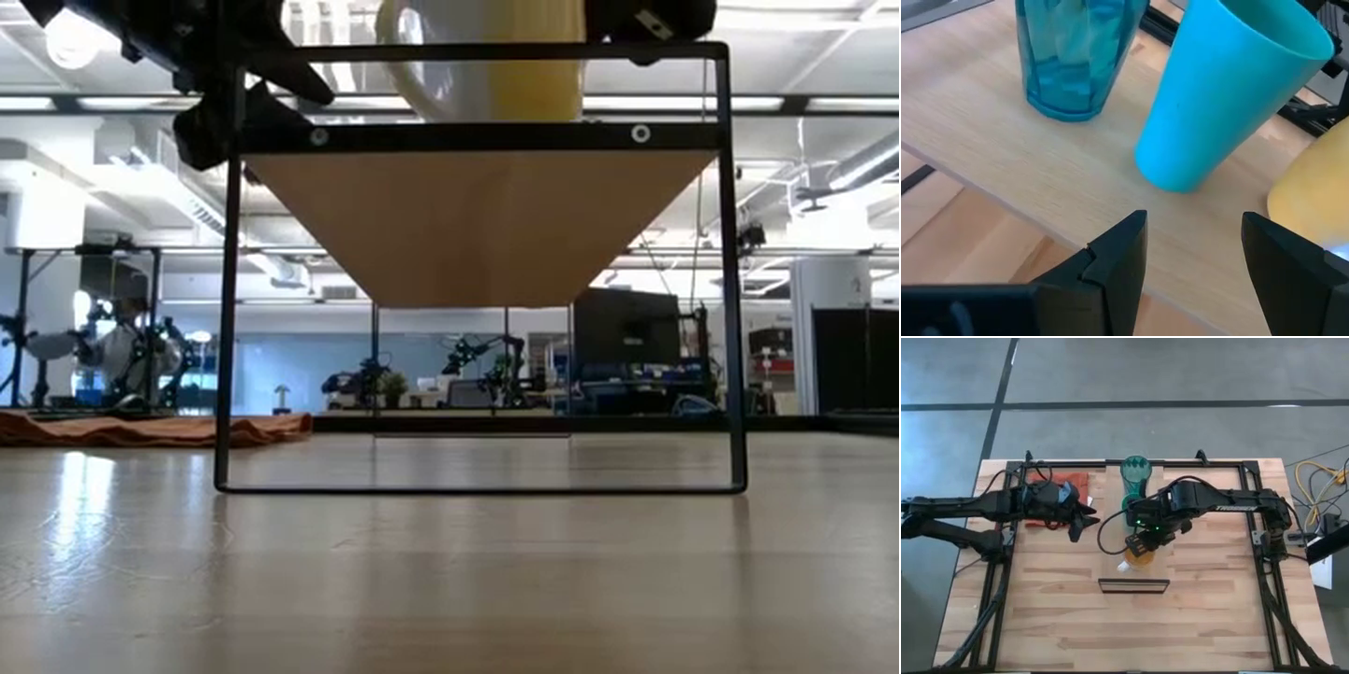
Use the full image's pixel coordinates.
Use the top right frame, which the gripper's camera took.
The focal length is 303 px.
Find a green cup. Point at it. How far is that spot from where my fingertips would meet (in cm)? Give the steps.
Where the fingertips would meet: at (1196, 223), depth ≈ 11.0 cm
Green cup: at (1232, 89), depth ≈ 15.0 cm
Ahead = object depth - fingertip depth = 15.0 - 11.0 = 4.0 cm
Right of the fingertips ≈ 2.2 cm
Down from the fingertips ≈ -6.0 cm
Straight-line distance = sqrt(ahead^2 + right^2 + down^2) = sqrt(4.0^2 + 2.2^2 + (-6.0)^2) = 7.5 cm
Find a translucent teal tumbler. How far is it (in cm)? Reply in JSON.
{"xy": [1072, 52], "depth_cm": 18.4}
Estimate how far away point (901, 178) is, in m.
0.30
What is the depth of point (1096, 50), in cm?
18.5
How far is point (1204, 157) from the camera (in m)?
0.20
